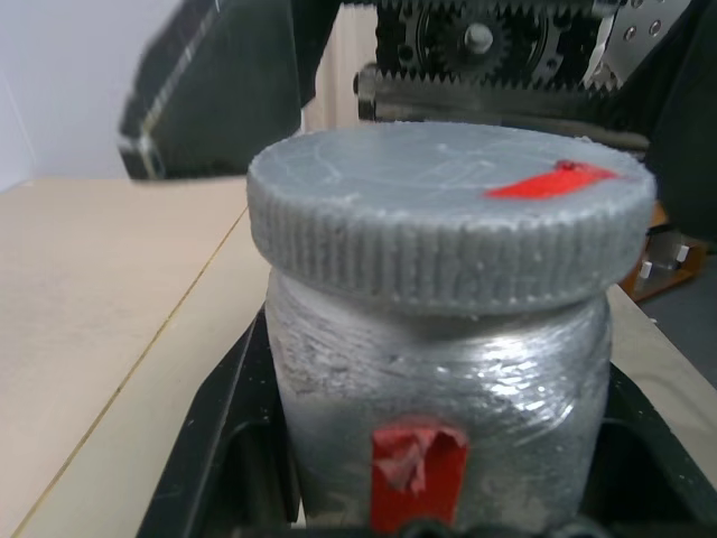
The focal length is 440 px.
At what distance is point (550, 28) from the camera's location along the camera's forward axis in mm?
92

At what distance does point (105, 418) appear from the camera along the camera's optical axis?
0.251 m

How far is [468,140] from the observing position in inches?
2.67

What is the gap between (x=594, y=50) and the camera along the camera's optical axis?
3.48 inches

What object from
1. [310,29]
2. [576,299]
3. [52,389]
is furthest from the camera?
[52,389]

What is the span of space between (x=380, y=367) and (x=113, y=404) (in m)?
0.264

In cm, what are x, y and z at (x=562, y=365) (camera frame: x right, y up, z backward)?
(2.5, -1.2, -5.4)

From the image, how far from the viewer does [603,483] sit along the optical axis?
6.4 cm

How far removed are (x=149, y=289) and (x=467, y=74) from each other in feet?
1.104

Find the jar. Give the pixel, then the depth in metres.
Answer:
[439, 415], 0.053 metres

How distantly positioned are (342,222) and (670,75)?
0.235 ft

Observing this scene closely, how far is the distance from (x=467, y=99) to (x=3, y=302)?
413mm

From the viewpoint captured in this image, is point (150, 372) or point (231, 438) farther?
point (150, 372)

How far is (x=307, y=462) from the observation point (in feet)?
0.197

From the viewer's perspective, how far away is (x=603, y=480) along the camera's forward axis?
0.210ft

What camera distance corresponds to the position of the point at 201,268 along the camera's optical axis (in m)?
0.390

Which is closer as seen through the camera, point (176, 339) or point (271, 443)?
point (271, 443)

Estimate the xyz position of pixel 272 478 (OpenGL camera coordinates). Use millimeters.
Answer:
(-12, -29, -62)
